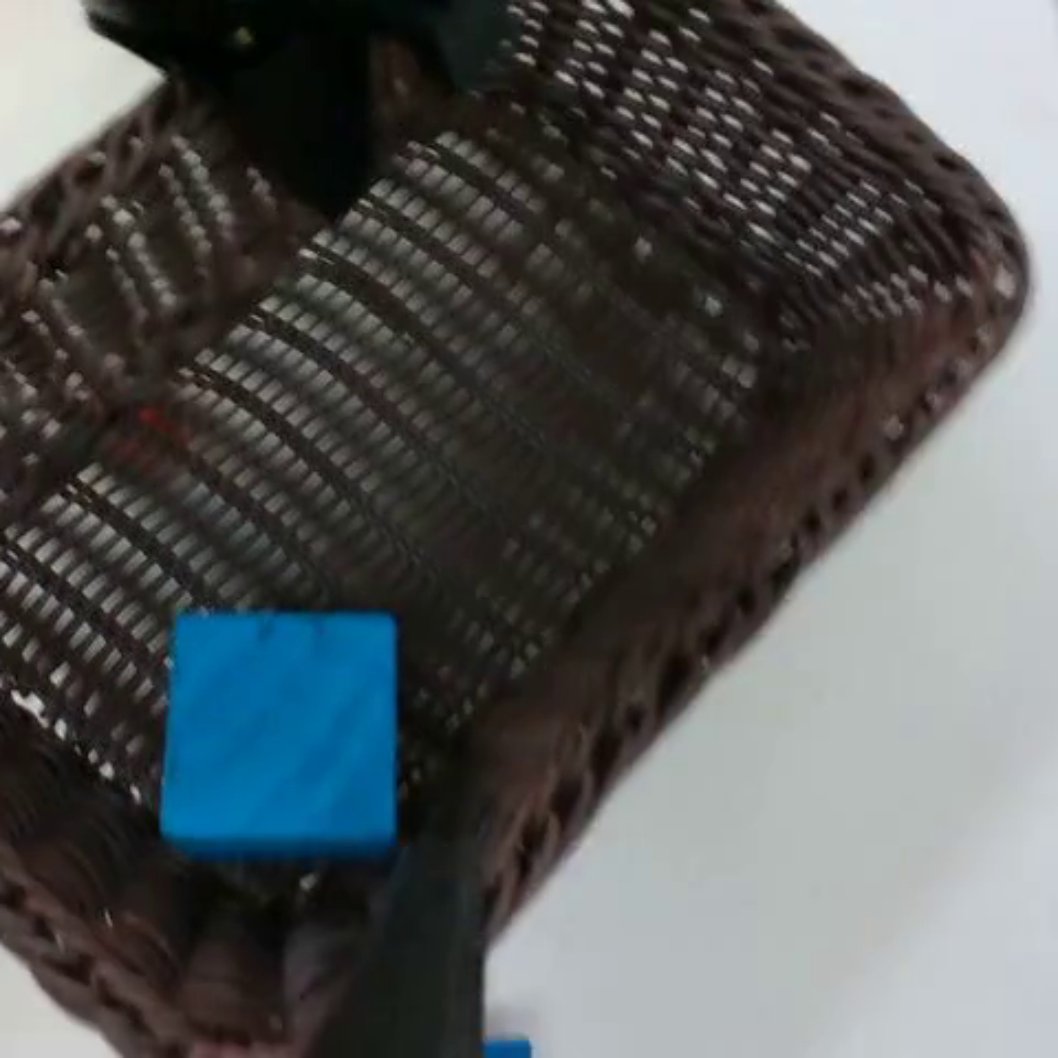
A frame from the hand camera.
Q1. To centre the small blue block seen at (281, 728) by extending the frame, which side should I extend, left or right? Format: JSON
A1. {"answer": "left"}

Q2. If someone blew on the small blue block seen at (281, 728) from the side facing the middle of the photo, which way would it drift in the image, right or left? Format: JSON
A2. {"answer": "left"}

